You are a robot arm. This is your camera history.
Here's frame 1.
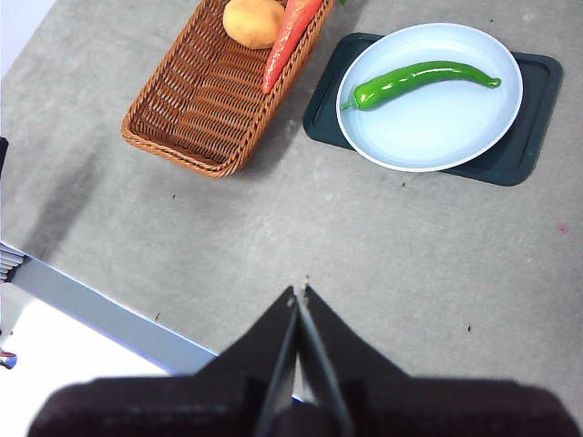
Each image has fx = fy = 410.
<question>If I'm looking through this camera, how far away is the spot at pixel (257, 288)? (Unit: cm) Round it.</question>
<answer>47 centimeters</answer>
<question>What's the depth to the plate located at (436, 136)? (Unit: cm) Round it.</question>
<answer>47 centimeters</answer>
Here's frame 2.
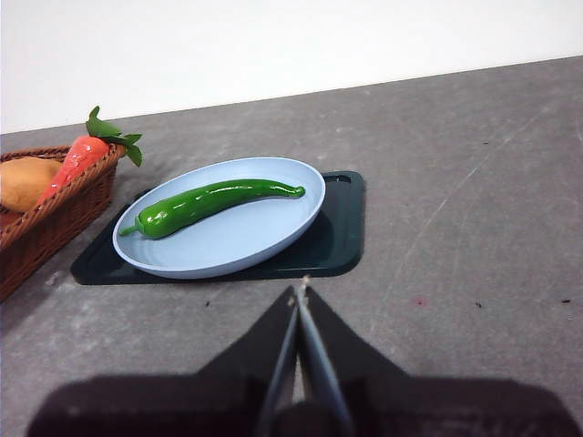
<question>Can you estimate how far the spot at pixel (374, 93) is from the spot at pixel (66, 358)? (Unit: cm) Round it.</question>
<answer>56 centimeters</answer>
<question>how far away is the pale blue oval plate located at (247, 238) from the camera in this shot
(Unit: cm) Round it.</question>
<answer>37 centimeters</answer>
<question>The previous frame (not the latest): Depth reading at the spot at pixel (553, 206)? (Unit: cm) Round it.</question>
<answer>41 centimeters</answer>
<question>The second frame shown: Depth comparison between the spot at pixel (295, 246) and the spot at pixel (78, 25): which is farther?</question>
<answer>the spot at pixel (78, 25)</answer>
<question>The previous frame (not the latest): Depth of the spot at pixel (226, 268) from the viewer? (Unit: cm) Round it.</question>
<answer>49 centimeters</answer>
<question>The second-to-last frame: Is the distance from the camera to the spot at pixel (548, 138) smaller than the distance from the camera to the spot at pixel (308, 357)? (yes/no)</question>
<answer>no</answer>
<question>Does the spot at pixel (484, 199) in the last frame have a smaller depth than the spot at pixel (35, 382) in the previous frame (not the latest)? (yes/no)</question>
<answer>yes</answer>
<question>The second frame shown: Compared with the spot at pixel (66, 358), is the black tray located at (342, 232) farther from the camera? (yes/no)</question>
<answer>yes</answer>
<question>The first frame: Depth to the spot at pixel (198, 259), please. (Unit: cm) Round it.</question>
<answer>51 centimeters</answer>
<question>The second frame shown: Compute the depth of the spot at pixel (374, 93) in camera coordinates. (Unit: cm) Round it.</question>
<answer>67 centimeters</answer>
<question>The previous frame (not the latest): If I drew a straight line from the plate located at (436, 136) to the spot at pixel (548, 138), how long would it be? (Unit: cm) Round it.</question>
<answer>11 centimeters</answer>
